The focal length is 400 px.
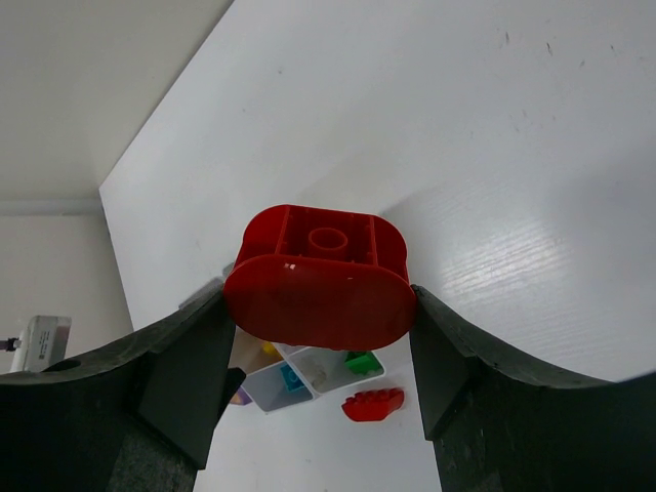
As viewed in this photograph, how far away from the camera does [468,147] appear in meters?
0.365

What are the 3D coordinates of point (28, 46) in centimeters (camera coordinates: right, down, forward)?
(-39.9, -25.4, 51.5)

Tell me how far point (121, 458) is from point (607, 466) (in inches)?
2.95

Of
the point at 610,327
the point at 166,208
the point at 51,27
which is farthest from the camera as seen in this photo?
the point at 166,208

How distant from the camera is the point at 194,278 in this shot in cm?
65.8

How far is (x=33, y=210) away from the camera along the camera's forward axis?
831 millimetres

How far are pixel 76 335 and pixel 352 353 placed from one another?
65.3 centimetres

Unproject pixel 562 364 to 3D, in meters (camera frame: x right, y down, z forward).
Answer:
(0.184, 0.099, 0.326)

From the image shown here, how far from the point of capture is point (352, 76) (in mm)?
441

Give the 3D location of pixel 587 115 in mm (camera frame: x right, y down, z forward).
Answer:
(193, -98, 306)

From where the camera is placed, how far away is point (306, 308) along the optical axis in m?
0.127

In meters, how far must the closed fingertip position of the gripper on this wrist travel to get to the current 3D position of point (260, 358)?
0.366

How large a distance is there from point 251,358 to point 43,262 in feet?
1.972

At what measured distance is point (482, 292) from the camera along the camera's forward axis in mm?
364

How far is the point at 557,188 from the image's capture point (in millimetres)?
321

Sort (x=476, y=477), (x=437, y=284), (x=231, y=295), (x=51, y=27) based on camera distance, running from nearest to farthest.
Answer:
(x=476, y=477)
(x=231, y=295)
(x=437, y=284)
(x=51, y=27)

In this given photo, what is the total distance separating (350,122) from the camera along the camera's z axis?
1.463 feet

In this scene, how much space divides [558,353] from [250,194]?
0.410 m

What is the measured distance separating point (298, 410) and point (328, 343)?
0.429 meters

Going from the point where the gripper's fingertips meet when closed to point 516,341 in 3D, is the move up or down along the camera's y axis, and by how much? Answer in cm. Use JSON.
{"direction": "down", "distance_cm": 6.7}

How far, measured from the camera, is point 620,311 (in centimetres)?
29.9

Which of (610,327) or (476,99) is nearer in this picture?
(610,327)

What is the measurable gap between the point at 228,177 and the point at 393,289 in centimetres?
50.9

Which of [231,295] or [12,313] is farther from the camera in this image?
[12,313]

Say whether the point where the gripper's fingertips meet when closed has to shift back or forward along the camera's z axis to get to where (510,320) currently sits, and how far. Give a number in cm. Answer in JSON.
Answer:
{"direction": "forward", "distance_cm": 20.1}

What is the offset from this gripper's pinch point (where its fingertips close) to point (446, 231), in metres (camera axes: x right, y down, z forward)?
(0.110, -0.030, 0.234)

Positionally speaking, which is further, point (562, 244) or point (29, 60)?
point (29, 60)
